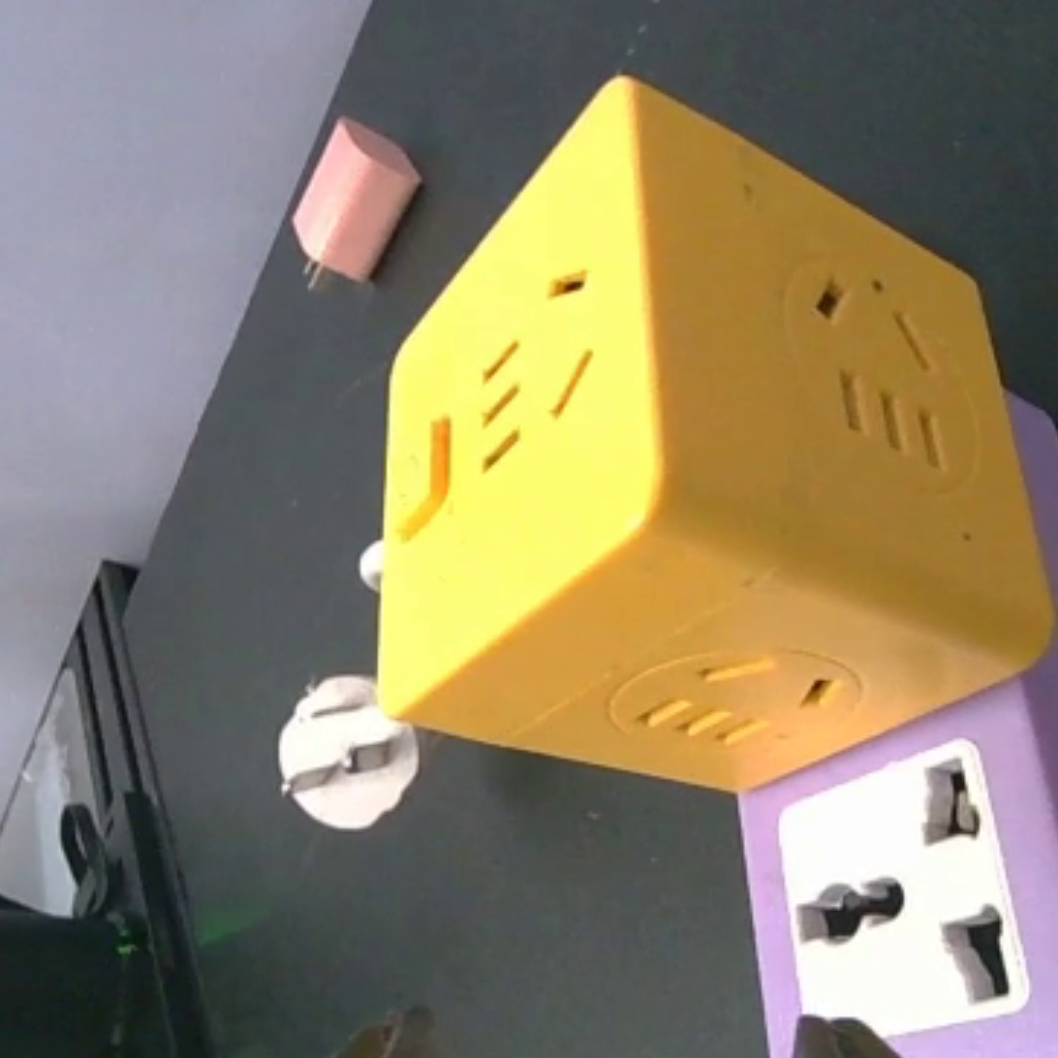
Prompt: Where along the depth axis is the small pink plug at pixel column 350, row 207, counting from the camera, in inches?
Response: Depth: 15.7 inches.

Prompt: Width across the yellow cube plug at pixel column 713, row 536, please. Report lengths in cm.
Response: Just about 8.4 centimetres.

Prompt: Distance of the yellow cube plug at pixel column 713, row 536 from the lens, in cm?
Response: Roughly 10.5 centimetres.

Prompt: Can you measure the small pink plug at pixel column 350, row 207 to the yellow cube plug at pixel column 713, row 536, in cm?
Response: They're about 34.6 centimetres apart.

